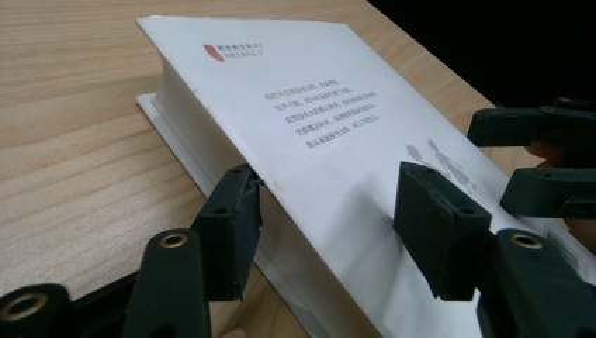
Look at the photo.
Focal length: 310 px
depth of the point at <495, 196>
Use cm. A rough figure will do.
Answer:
16 cm.
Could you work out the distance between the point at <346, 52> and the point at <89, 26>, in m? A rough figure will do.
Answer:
0.14 m.
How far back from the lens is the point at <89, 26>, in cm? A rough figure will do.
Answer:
16 cm.
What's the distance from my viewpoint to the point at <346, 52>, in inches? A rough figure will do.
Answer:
7 in.
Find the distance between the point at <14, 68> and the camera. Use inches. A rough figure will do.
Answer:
5 in.
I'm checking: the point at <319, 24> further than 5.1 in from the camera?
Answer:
Yes.
